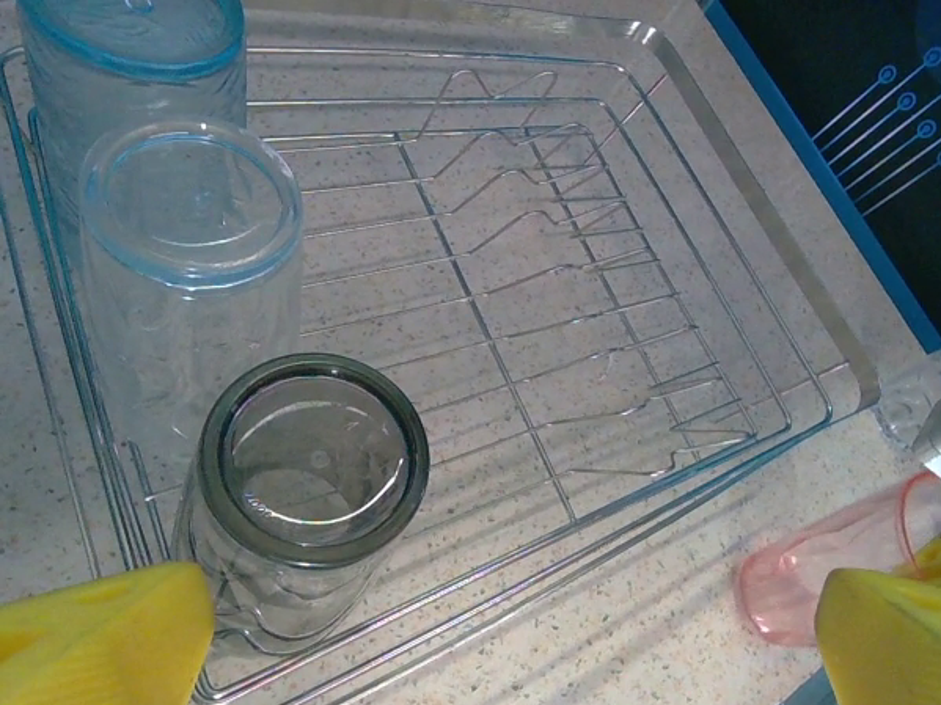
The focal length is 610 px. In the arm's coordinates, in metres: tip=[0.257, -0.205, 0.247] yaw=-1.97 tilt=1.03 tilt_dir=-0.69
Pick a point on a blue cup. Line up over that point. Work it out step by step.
Blue cup: at (134, 47)
Spot straight below the gripper: (298, 665)
Gap right in the picture ≈ -0.100 m
Gap up in the picture ≈ 0.168 m
Picture right, in the arm's axes = (cos(yaw), sin(yaw)) = (cos(-1.97), sin(-1.97)) = (-0.389, -0.921)
Picture up, in the arm's axes = (-sin(yaw), cos(yaw)) = (0.921, -0.389)
Move = gap right · picture right + gap up · picture up = -0.100 · (-0.389, -0.921) + 0.168 · (0.921, -0.389) = (0.194, 0.027) m
Goal = tip + move = (0.257, -0.205) + (0.194, 0.027) = (0.451, -0.178) m
Distance to move = √(0.194² + 0.027²) = 0.196 m
Lined up before moving (within 0.02 m)? 0.196 ≥ 0.02, so no
